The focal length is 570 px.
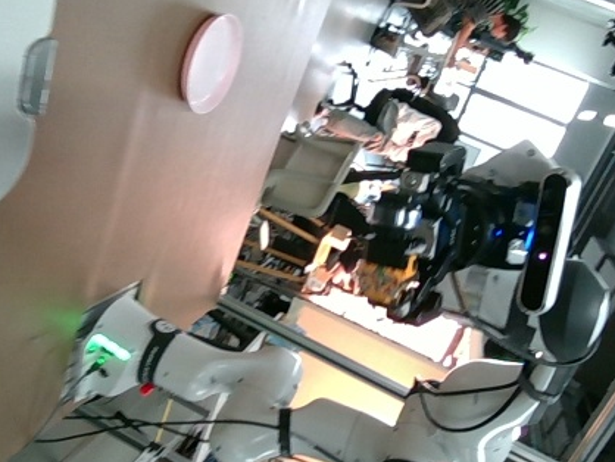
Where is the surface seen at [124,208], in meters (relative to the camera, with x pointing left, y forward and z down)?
(0.324, 1.002, -0.039)

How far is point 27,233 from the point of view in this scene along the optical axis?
781mm

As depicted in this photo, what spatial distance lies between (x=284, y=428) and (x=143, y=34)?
2.068 feet

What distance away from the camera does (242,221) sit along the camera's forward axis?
1.689m

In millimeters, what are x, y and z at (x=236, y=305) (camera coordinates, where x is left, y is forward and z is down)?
(231, 1829, 241)

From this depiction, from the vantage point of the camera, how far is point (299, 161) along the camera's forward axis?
95.11 inches

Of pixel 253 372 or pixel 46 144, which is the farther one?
pixel 253 372

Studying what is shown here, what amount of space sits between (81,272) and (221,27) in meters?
0.494

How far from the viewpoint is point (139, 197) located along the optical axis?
1039 mm

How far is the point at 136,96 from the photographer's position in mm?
894

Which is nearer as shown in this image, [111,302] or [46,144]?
[46,144]

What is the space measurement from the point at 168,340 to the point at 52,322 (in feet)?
0.745

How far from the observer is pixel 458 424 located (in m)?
0.783

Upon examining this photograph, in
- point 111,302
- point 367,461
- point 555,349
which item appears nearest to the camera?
point 555,349

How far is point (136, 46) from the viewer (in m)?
0.839

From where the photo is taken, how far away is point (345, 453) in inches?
33.70

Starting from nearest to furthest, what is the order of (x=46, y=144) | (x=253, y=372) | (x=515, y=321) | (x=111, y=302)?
(x=515, y=321) → (x=46, y=144) → (x=253, y=372) → (x=111, y=302)

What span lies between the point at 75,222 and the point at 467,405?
2.114 ft

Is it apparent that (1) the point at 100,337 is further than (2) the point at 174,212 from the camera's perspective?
No

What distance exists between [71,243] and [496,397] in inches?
26.54

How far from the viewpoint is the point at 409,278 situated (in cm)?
44.8

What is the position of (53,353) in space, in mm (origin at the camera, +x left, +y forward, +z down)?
(446, 980, 216)

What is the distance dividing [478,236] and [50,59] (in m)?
0.385
